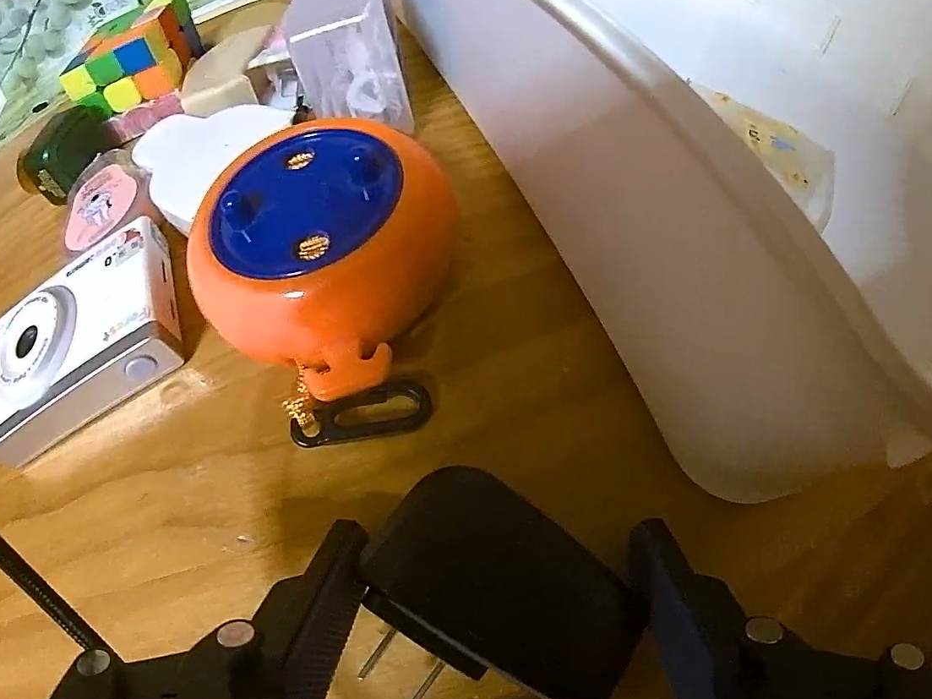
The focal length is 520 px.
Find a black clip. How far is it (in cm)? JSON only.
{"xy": [367, 412], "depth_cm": 13.7}
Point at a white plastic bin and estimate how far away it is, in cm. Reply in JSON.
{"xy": [662, 212], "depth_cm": 8.1}
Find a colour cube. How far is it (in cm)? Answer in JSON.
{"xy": [128, 57], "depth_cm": 15.1}
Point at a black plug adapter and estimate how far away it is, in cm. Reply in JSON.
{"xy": [501, 576], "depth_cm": 10.1}
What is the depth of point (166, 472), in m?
0.13
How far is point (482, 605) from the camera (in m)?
0.10
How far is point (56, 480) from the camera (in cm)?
13.0
